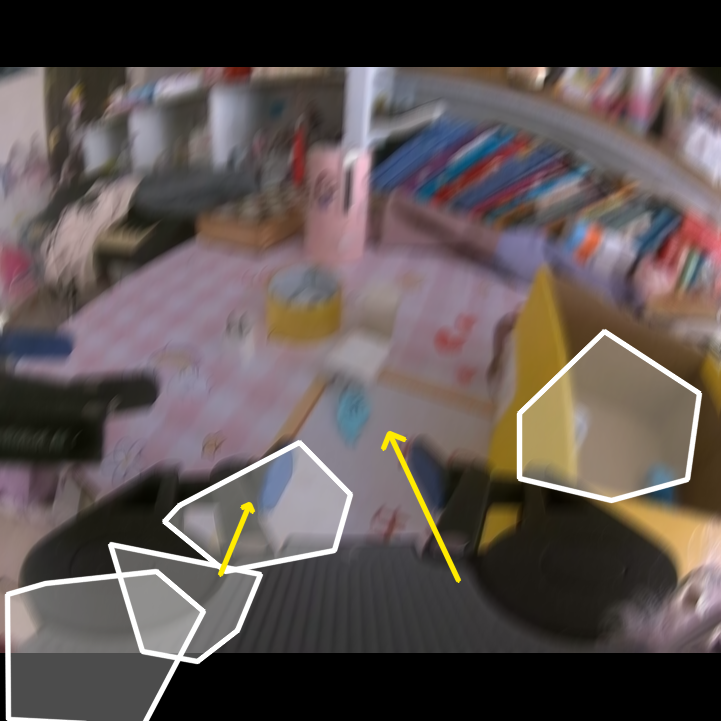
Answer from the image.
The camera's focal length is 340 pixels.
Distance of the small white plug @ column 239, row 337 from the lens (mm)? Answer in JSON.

{"value_mm": 299}

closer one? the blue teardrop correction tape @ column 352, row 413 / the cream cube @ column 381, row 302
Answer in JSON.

{"value": "blue teardrop correction tape"}

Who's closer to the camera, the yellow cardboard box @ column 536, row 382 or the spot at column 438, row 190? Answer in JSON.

{"value": "yellow cardboard box @ column 536, row 382"}

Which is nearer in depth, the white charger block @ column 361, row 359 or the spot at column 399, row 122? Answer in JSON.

{"value": "white charger block @ column 361, row 359"}

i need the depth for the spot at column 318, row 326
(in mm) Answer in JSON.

{"value_mm": 330}

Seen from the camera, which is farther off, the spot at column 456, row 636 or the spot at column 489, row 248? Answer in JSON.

{"value": "spot at column 489, row 248"}

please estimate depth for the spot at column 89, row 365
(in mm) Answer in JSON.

{"value_mm": 291}

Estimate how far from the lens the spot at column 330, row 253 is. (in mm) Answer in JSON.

{"value_mm": 447}

